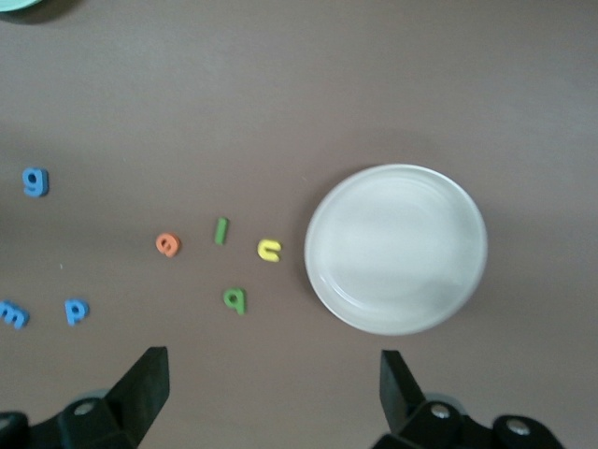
Please report the left/right offset of the plate @ x=397, y=240 from the gripper. Use mm. Answer in a sentence. I need to move sideways to line up with the plate @ x=397, y=240, and the move is 124 millimeters right.
How deep is the plate @ x=397, y=240 relative to the fingertips, in the gripper's pointing direction? Use mm. Answer in a sentence. The fingertips would draw level with the plate @ x=397, y=240 after a forward move of 255 millimeters.
Vertical offset of the plate @ x=397, y=240 w.r.t. gripper axis, gripper frame. Use mm. Answer in a sentence. Aligning the fingers with the plate @ x=397, y=240, as seen in the wrist camera, takes a vertical move of 13 millimeters up.
